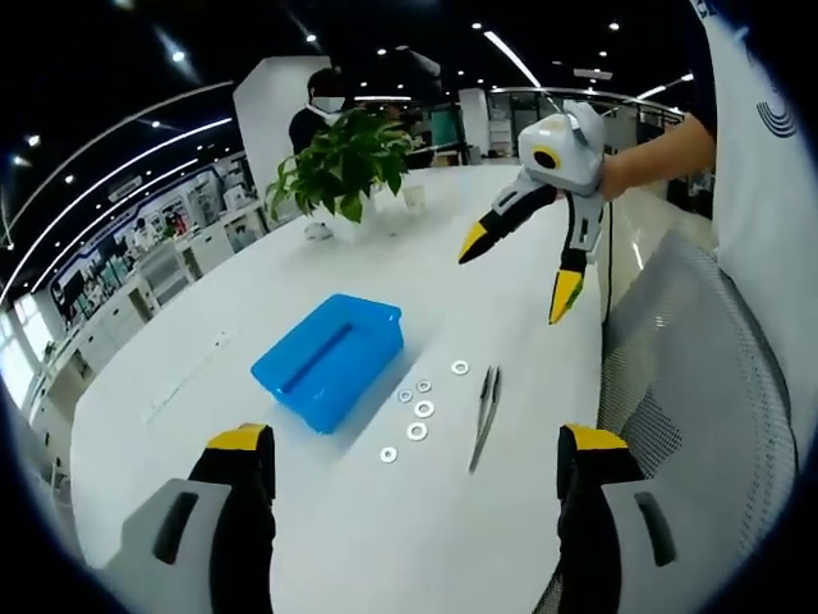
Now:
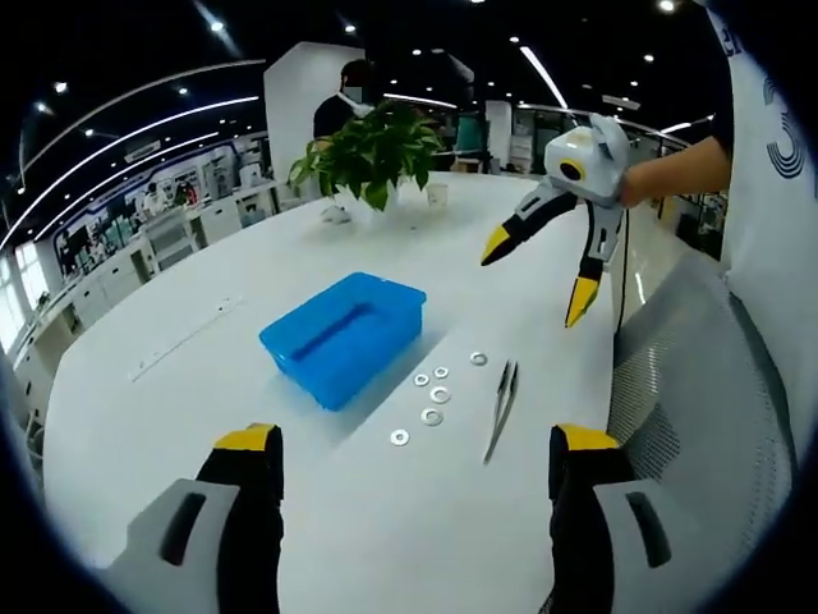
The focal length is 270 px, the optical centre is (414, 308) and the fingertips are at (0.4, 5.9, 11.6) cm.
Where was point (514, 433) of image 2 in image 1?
[501, 440]
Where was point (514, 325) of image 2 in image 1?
[496, 327]
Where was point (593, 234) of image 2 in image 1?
[574, 225]
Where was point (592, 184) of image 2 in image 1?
[569, 172]
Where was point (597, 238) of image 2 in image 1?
[578, 228]
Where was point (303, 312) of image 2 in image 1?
[290, 341]
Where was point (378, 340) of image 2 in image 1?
[362, 360]
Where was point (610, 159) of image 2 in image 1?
[585, 144]
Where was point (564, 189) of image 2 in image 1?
[542, 182]
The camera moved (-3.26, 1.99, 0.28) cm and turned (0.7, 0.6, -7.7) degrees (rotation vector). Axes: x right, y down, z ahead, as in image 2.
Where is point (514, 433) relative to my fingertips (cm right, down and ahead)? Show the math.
Same point in image 1: (501, 440)
Lens distortion: too large to triangulate
Depth by eye ~ 21.4 cm
Right of the camera ~ 9.1 cm
Down from the camera ~ 11.4 cm
Offset = (right, down, depth) - fingertips = (9.1, 11.4, 21.4) - (0.4, 5.9, 11.6) = (8.7, 5.5, 9.8) cm
Would the fingertips close on that exact spot? no
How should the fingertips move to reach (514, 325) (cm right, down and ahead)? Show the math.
Same point in image 1: (496, 327)
Lens distortion: too large to triangulate
Depth by eye ~ 34.0 cm
Right of the camera ~ 13.3 cm
Down from the camera ~ 2.3 cm
Offset = (right, down, depth) - fingertips = (13.3, 2.3, 34.0) - (0.4, 5.9, 11.6) = (12.9, -3.6, 22.4) cm
Would the fingertips close on that exact spot? no
